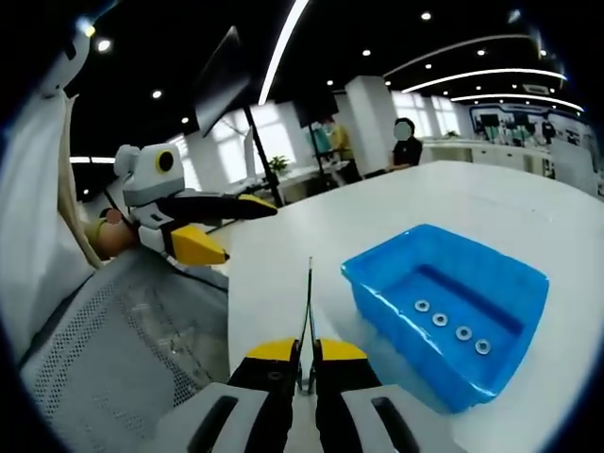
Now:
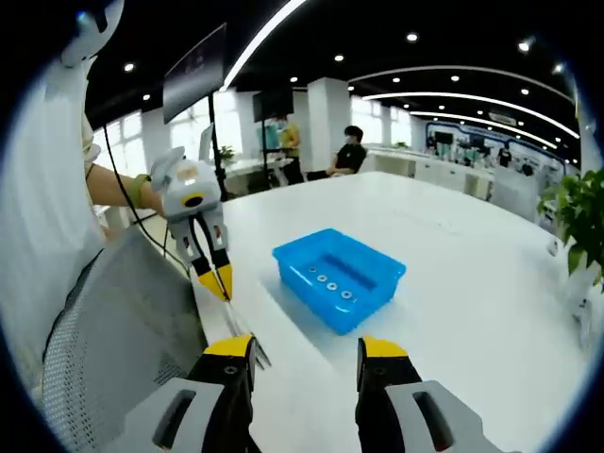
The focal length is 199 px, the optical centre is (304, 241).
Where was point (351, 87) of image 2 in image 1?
[388, 82]
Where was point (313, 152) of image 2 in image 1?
[367, 152]
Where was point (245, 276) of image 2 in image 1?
[302, 306]
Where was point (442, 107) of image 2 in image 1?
[478, 87]
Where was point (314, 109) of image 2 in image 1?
[358, 108]
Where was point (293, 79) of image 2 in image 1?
[330, 83]
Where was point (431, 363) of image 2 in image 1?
out of view
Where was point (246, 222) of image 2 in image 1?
[303, 230]
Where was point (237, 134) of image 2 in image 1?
[286, 144]
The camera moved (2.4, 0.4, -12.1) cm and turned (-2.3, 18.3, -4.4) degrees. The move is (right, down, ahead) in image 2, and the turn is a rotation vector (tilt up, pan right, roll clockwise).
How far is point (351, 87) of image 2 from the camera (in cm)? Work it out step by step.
In image 1: (388, 82)
Lens distortion: too large to triangulate
Estimated depth ≈ 387.4 cm
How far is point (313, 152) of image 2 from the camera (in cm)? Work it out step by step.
In image 1: (367, 152)
Lens distortion: too large to triangulate
Estimated depth ≈ 431.4 cm
